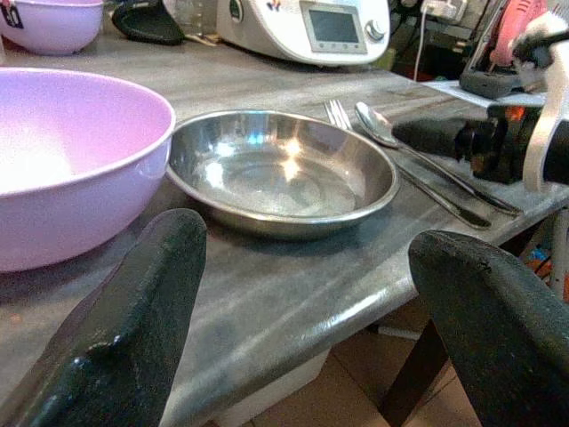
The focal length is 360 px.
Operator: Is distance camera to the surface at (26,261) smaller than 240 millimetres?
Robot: yes
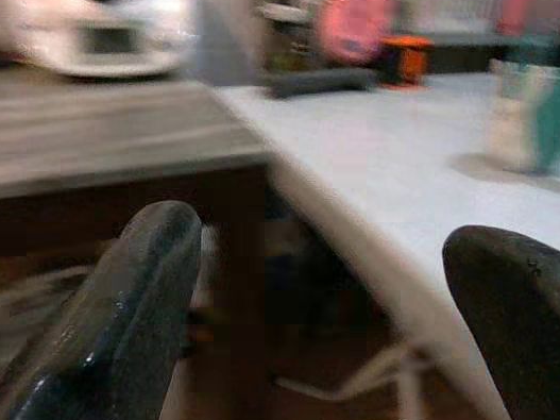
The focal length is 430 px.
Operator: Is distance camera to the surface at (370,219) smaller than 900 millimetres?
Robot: yes
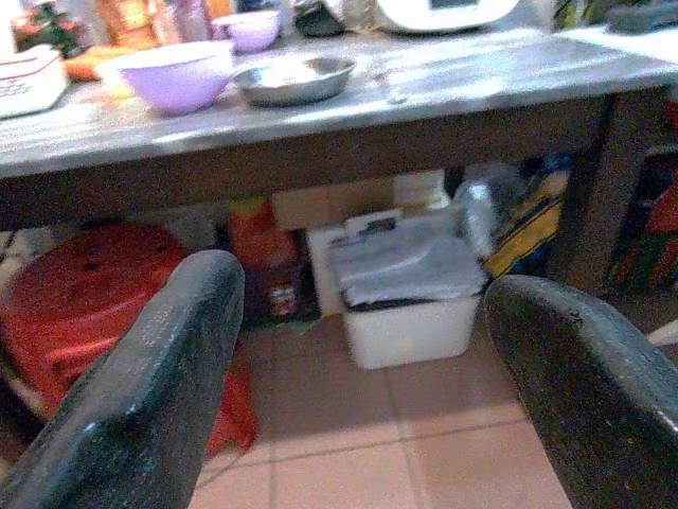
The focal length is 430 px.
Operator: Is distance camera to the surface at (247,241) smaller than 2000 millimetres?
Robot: yes
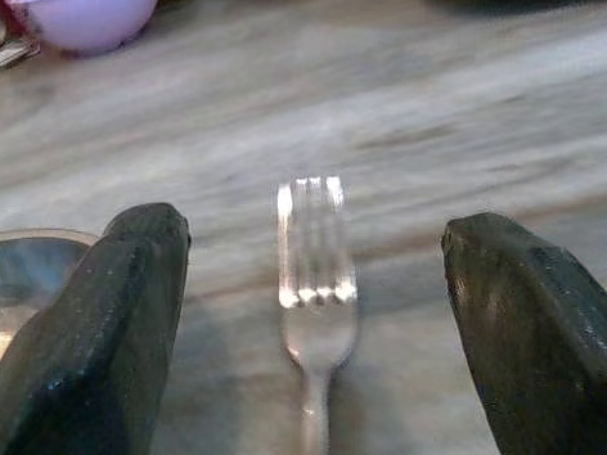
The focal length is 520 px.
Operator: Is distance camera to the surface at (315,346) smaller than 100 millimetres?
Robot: no
